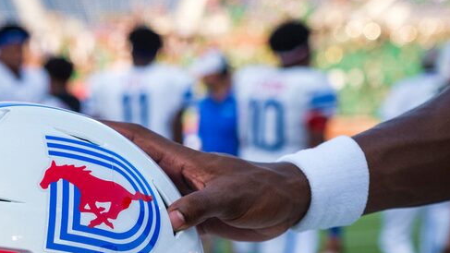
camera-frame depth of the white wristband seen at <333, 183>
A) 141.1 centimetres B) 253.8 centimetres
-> A
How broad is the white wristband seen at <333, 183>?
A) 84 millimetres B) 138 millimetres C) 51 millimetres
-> A
